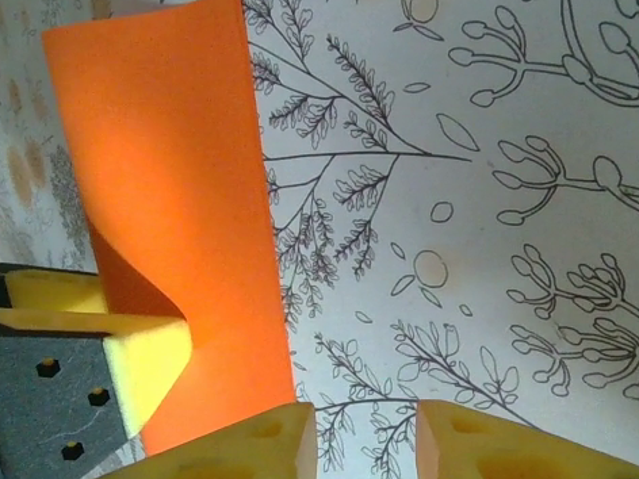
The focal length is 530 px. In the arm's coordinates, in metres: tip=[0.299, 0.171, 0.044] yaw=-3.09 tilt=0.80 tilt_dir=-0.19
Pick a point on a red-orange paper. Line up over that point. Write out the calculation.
Red-orange paper: at (153, 87)
Spot straight below the gripper: (470, 358)
Error right in the picture ~ -0.115 m
Error up in the picture ~ 0.059 m
Picture right, in the arm's axes = (cos(yaw), sin(yaw)) = (cos(-3.09), sin(-3.09)) = (-0.999, -0.052)
Picture up, in the arm's axes = (-sin(yaw), cos(yaw)) = (0.052, -0.999)
Move = error right * picture right + error up * picture up = -0.115 * (-0.999, -0.052) + 0.059 * (0.052, -0.999) = (0.118, -0.053) m
New position = tip + move = (0.299, 0.171) + (0.118, -0.053) = (0.417, 0.118) m
Length of the move = sqrt(0.118**2 + (-0.053)**2) = 0.129 m
Already lined up (within 0.02 m)? 0.129 >= 0.02, so no
